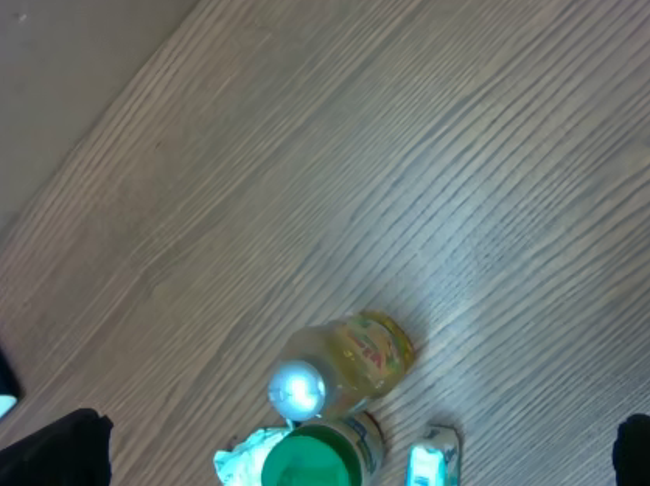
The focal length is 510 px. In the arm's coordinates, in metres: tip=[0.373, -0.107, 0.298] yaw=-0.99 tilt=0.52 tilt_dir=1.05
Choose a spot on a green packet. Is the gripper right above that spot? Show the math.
Green packet: at (433, 465)
Going straight down, the gripper lands at: (477, 312)
Offset right in the image ≈ -0.026 m
Offset up in the image ≈ -0.100 m
Image right, in the arm's axes = (cos(yaw), sin(yaw)) = (cos(-0.99), sin(-0.99)) = (0.549, -0.836)
Image up, in the arm's axes = (-sin(yaw), cos(yaw)) = (0.836, 0.549)
Move = offset right · image right + offset up · image up = -0.026 · (0.549, -0.836) + (-0.100) · (0.836, 0.549) = (-0.098, -0.033) m
Target = tip + move = (0.373, -0.107) + (-0.098, -0.033) = (0.275, -0.140) m
Distance to move = √((-0.098)² + (-0.033)²) = 0.103 m
Lined up (within 0.02 m)? 0.103 ≥ 0.02, so no
